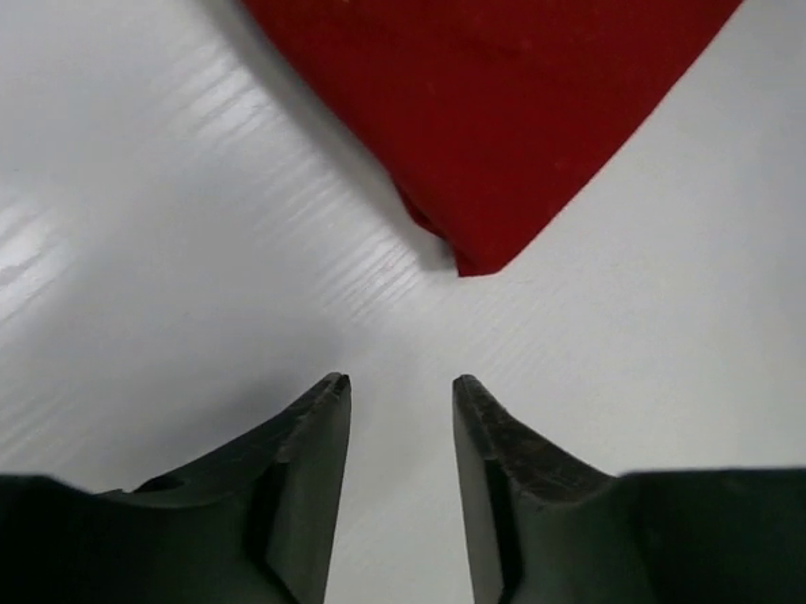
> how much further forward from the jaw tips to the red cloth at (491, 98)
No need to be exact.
83 millimetres.
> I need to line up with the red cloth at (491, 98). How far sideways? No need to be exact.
Estimate: 30 millimetres to the right.
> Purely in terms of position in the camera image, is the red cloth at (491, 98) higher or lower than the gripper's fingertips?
In the camera image, the red cloth at (491, 98) appears higher than the gripper's fingertips.
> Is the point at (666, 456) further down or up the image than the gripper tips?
The point at (666, 456) is further down in the image.
